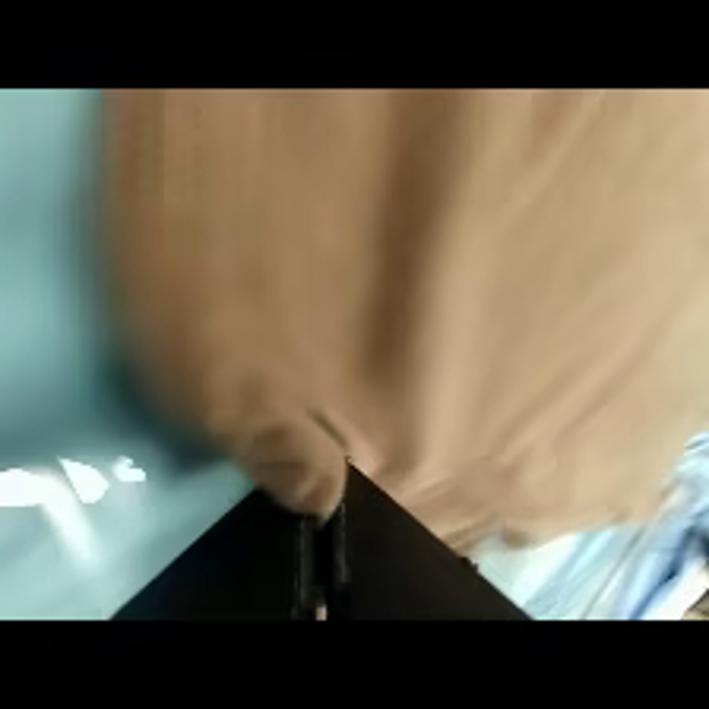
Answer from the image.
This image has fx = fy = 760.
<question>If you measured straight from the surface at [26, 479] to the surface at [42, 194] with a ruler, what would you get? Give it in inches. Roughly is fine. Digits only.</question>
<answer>2</answer>
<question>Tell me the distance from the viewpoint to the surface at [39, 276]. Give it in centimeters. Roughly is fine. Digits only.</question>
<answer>12</answer>
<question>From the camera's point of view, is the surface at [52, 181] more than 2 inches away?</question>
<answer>yes</answer>
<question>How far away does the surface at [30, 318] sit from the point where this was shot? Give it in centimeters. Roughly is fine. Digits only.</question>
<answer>12</answer>
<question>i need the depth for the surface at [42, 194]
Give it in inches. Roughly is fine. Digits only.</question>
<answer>5</answer>
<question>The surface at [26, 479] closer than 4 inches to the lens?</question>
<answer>no</answer>
